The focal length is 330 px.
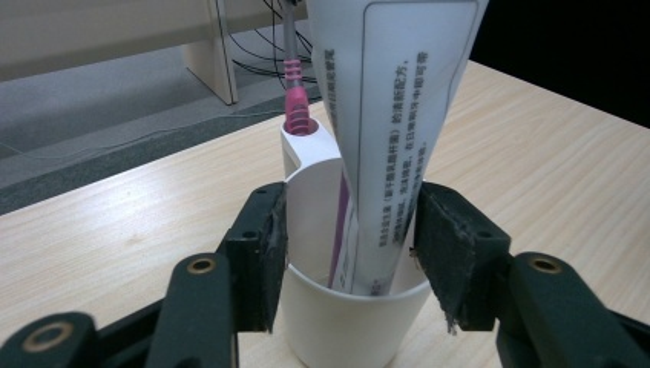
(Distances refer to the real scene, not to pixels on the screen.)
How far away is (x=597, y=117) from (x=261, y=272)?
47.4 centimetres

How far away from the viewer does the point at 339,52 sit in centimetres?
6.1

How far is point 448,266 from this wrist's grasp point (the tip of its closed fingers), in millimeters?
40

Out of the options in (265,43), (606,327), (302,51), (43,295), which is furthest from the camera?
(265,43)

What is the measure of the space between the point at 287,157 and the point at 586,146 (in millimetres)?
338

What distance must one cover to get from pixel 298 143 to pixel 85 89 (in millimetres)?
1993

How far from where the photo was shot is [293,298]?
122 mm

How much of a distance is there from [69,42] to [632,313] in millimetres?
1474

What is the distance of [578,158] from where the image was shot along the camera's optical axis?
1.084 ft

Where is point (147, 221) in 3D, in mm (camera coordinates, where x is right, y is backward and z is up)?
(-135, -255, -29)

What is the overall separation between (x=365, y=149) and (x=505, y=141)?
1.090 ft

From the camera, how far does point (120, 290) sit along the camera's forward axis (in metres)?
0.21

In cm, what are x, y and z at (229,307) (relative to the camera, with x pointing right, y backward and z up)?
(-1.6, -5.6, -2.1)

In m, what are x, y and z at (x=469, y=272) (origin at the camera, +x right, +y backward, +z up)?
(0.032, -0.071, -0.019)

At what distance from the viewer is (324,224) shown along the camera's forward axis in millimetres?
184

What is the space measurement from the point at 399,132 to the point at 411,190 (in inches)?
0.75

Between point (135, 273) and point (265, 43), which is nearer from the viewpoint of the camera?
point (135, 273)

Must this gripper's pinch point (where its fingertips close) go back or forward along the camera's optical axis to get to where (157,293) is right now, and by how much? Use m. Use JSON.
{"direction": "forward", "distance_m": 0.099}

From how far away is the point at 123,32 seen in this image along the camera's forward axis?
3.851 feet

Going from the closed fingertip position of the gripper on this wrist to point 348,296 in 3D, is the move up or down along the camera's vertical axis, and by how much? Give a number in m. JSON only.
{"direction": "down", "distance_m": 0.026}

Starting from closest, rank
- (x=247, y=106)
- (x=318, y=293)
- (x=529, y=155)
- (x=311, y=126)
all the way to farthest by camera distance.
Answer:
(x=318, y=293) → (x=311, y=126) → (x=529, y=155) → (x=247, y=106)

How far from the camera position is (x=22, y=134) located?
139.4 centimetres

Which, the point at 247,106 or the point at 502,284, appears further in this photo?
the point at 247,106

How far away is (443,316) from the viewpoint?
204 mm

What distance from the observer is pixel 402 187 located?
0.08m

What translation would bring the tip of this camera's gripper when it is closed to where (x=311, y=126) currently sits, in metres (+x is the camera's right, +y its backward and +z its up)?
(-0.017, -0.070, 0.038)
